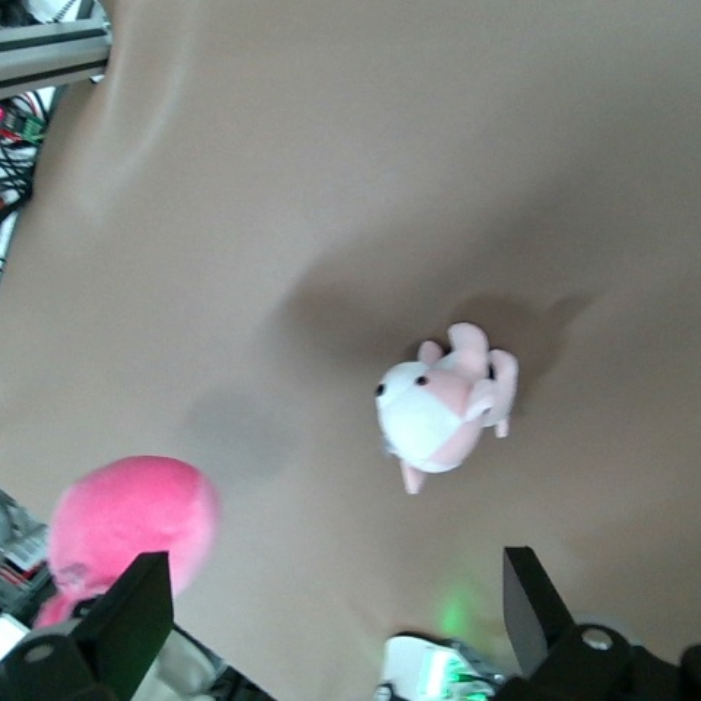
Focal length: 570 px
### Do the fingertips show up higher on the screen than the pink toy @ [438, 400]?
No.

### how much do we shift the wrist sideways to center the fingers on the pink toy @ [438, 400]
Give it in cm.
Right 7.5 cm.

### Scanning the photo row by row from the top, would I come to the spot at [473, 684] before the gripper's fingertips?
No.

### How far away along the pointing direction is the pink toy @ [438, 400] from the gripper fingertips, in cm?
37.9 cm.

